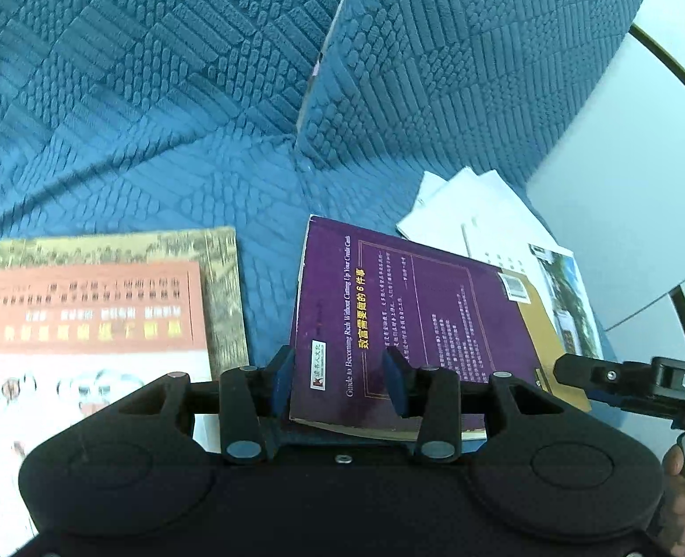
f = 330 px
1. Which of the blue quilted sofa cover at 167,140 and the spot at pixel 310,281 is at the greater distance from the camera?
The blue quilted sofa cover at 167,140
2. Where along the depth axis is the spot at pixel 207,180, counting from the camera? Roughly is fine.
23 cm
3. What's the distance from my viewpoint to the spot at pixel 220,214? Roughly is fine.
21 cm
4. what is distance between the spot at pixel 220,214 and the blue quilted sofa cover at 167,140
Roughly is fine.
9 cm
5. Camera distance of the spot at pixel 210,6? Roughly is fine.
17 cm
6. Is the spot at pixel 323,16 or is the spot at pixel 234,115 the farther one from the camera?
The spot at pixel 234,115
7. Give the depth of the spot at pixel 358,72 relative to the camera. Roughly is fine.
22 cm
